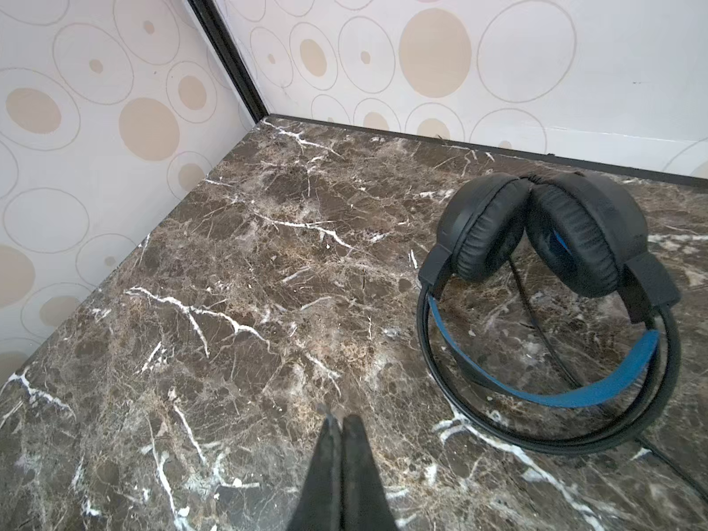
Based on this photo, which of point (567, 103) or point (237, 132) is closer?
point (567, 103)

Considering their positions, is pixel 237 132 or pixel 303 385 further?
pixel 237 132

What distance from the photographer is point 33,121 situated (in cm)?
42.7

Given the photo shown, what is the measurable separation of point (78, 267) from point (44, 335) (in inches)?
4.95

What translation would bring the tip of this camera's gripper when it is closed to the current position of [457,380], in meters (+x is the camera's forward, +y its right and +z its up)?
(0.187, 0.100, -0.051)

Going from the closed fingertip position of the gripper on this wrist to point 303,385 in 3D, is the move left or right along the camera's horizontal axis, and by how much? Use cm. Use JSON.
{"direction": "left", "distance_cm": 5.0}

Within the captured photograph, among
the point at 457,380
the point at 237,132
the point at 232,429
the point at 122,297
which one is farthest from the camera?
the point at 237,132

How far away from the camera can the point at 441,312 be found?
1.047 feet

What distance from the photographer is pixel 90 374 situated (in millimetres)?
406

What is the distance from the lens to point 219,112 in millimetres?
645

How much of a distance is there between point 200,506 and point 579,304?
40.3cm

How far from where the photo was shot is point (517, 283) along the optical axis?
31.2cm

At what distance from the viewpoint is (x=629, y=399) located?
244 mm

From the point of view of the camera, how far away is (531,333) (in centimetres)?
28.7

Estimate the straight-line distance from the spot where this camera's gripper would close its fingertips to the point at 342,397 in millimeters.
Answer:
220

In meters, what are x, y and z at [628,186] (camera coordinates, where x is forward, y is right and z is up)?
(0.338, 0.301, 0.081)

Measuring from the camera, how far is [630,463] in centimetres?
22.4

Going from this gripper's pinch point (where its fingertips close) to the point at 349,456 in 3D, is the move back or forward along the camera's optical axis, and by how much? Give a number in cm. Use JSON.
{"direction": "back", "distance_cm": 1.9}

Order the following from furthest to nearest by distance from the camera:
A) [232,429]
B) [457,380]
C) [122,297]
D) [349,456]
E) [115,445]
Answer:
[122,297] > [115,445] > [232,429] > [457,380] > [349,456]

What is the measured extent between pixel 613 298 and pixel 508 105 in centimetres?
26.1

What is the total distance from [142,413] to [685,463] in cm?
50.7

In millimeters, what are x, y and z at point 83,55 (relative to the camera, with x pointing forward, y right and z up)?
(448, -426, 310)

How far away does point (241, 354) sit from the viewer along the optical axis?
358mm

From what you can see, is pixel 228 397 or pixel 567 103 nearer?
pixel 228 397

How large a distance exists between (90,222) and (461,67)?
25.96 inches

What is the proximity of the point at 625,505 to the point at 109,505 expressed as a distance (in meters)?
0.46

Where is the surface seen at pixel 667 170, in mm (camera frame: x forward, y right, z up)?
(353, 359, 102)
